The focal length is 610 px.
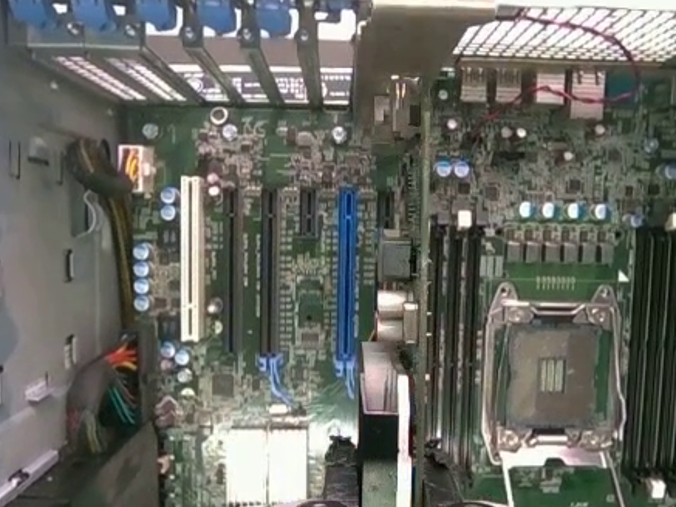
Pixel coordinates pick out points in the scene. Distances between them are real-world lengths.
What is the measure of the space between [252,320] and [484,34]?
18.4 cm

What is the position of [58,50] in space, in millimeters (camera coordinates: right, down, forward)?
(-101, -73, 224)

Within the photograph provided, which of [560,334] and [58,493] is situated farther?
[560,334]

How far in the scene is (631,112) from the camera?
327mm

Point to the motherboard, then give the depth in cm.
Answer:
(313, 286), 33.1 cm

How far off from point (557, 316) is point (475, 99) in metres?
0.126

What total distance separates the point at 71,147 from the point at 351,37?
0.435ft

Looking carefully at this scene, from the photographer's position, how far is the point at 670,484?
0.322 metres

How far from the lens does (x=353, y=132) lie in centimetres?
32.8

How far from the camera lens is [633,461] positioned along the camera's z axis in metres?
0.333

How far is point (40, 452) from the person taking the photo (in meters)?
0.244

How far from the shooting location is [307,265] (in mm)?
331

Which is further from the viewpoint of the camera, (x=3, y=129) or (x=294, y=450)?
(x=294, y=450)

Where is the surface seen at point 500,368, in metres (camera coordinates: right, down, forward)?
(0.090, 0.064, 0.331)

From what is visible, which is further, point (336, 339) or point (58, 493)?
point (336, 339)

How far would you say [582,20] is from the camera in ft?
0.684

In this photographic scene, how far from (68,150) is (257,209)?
3.85 inches

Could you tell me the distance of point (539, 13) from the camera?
20.8 cm
